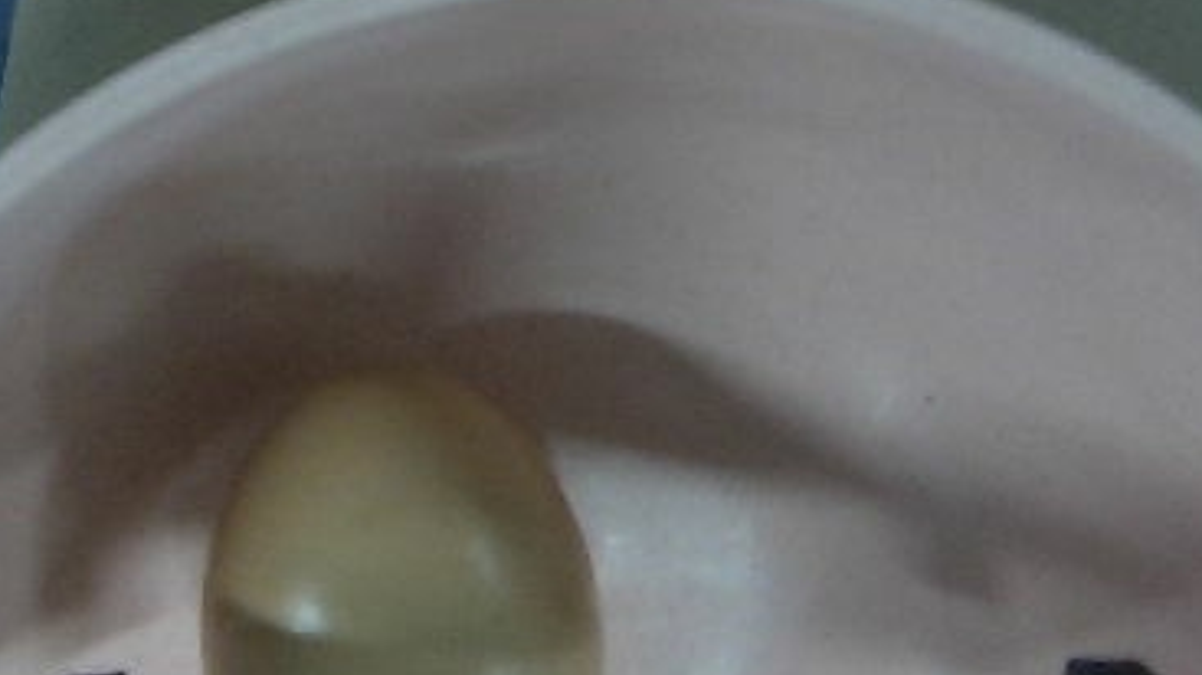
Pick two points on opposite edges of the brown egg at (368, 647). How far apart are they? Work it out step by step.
Real size ≈ 4.1 cm
Endpoints: (204, 647), (601, 647)
Size in the image = 601 − 204 = 397 px
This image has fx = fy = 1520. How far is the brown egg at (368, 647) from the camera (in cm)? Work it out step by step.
Depth = focal length × real size / size in the image = 1520 × 4.1 / 397 = 15.7 cm
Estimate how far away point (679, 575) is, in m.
0.18
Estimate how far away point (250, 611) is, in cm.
15.3
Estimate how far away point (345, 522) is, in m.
0.15
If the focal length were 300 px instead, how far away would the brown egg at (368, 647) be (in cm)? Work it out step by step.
Depth = focal length × real size / size in the image = 300 × 4.1 / 397 = 3.1 cm
